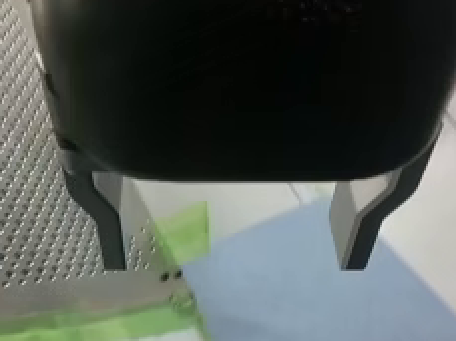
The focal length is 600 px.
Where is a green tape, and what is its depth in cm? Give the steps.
Location: (180, 230)
Opposite edges: (178, 213), (196, 258)
Size in the image = sqrt((196 - 178)**2 + (258 - 213)**2) = 48 px
True size ~ 6.7 cm
Depth = focal length * true size / size in the image = 600 * 6.7 / 48 = 83.8 cm
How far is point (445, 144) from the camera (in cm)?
119.5
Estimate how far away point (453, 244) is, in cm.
119.9
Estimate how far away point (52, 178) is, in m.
0.741
